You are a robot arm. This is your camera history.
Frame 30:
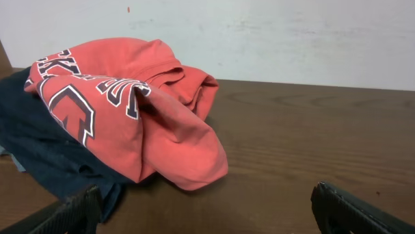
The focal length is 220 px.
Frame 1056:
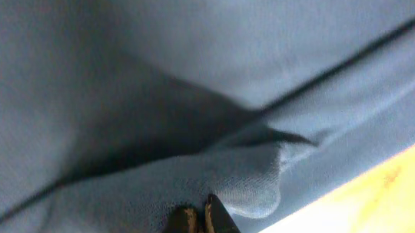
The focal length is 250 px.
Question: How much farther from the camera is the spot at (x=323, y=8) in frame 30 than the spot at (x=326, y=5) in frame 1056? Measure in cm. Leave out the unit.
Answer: 31.2

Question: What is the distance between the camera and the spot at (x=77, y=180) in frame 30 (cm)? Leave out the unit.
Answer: 25.2

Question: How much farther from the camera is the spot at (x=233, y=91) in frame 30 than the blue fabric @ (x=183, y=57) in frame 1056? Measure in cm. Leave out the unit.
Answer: 37.1

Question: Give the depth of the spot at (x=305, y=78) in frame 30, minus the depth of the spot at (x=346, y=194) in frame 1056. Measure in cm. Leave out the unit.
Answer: 39.6

